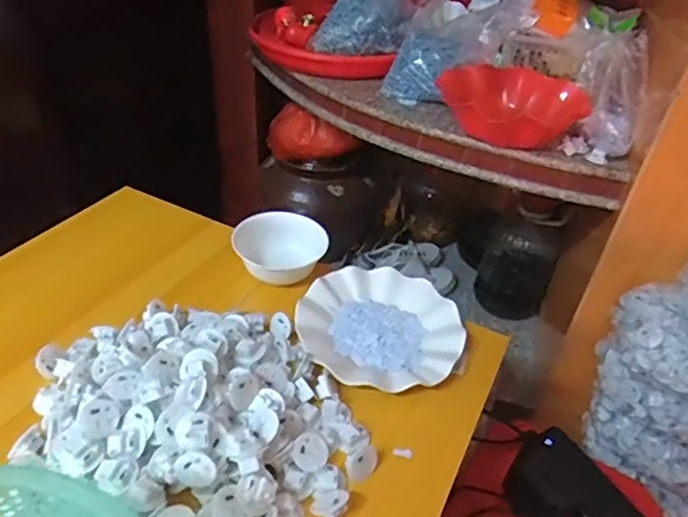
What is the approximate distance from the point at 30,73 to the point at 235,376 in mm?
1123

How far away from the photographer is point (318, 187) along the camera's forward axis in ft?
4.154

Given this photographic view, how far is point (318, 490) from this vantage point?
1.565 ft

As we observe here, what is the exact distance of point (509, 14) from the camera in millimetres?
833

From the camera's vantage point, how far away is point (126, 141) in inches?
56.29

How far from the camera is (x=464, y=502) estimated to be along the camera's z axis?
72.2cm

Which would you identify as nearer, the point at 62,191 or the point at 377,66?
the point at 377,66

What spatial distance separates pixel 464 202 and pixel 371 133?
508 millimetres

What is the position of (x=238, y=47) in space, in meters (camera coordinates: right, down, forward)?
(-0.252, -0.503, 1.318)

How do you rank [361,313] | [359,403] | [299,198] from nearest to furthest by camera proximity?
[359,403]
[361,313]
[299,198]

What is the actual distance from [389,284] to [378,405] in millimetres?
173

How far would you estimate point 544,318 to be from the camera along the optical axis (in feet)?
4.206

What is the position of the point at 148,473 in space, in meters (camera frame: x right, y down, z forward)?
(-0.155, 0.171, 0.439)

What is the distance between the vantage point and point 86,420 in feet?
1.513

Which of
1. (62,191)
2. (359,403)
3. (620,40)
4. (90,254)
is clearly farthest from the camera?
(62,191)

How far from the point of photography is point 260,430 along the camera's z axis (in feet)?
1.566

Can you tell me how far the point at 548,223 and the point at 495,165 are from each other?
356 mm

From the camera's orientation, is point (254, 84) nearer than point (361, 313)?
No

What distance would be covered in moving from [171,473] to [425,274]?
994mm

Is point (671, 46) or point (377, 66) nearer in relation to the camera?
point (671, 46)

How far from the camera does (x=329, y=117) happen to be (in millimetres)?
1031

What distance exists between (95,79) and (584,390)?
128.8 cm

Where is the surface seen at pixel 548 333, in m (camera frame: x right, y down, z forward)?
(0.474, 0.174, 1.283)
